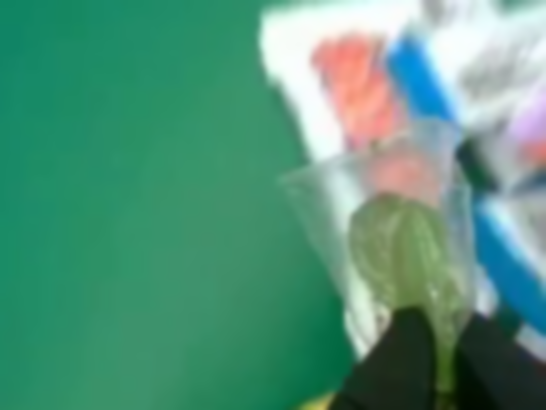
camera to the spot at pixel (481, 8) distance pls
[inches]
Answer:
7.5 in.
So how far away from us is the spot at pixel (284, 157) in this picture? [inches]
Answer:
7.7 in.
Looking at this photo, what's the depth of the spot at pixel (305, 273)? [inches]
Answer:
7.4 in.
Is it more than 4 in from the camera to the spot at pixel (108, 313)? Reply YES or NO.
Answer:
YES.
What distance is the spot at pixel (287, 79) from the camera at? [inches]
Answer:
7.4 in.
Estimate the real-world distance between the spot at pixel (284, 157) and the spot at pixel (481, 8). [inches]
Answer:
2.9 in.
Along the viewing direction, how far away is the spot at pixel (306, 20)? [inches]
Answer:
7.6 in.
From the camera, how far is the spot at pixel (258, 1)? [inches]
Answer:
8.1 in.
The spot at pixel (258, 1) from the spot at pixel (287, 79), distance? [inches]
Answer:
1.3 in.
